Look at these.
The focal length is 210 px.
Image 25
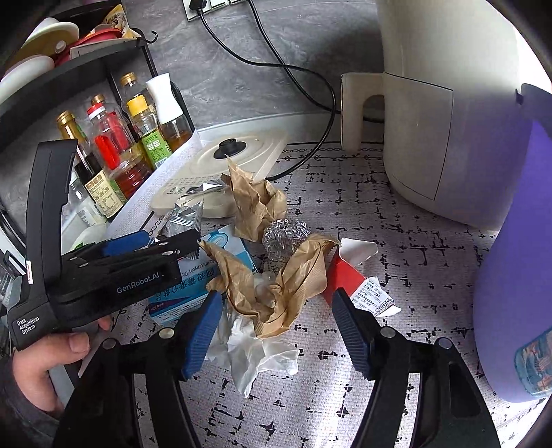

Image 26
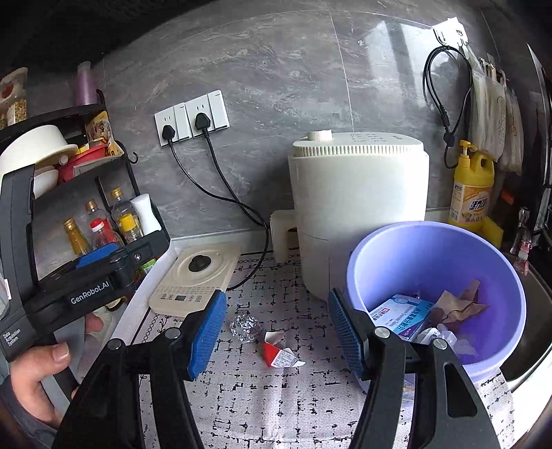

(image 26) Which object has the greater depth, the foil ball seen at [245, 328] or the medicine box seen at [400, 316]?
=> the foil ball
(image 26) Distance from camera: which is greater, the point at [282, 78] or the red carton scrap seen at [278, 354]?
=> the point at [282, 78]
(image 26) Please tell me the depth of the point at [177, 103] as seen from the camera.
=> approx. 37.6 centimeters
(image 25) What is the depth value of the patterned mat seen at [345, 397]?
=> approx. 10.5 centimeters
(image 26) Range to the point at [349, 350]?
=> approx. 7.8 centimeters
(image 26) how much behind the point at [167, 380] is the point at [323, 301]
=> approx. 30.8 centimeters
